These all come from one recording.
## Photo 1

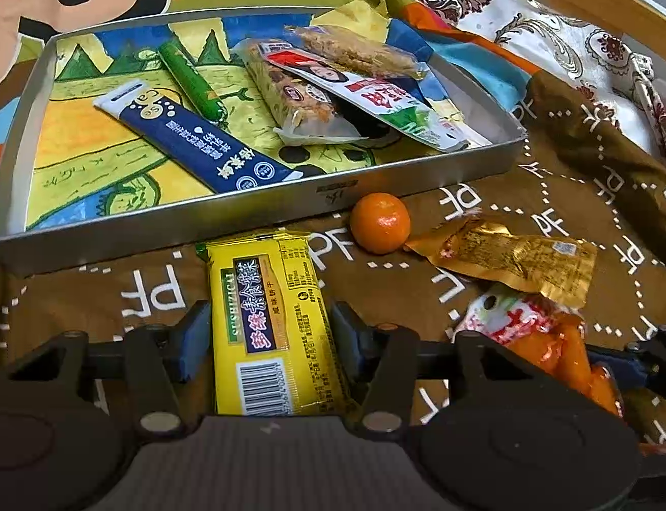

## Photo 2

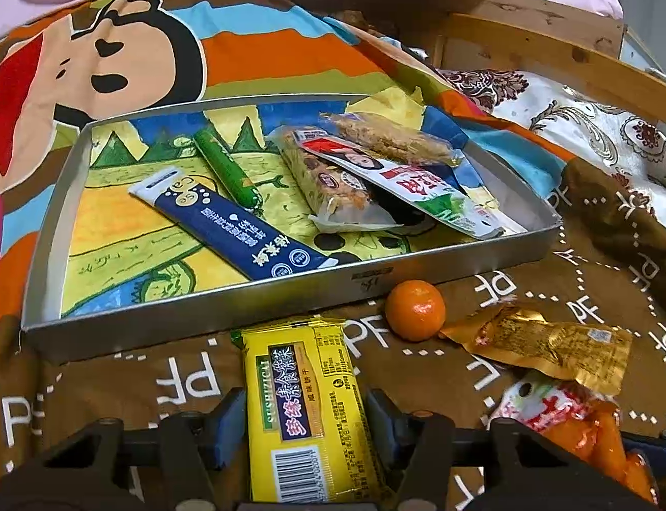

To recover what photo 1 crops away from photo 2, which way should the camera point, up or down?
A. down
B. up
B. up
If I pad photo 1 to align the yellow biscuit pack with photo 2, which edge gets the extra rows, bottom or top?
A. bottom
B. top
B. top
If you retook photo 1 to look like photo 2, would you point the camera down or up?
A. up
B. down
A. up
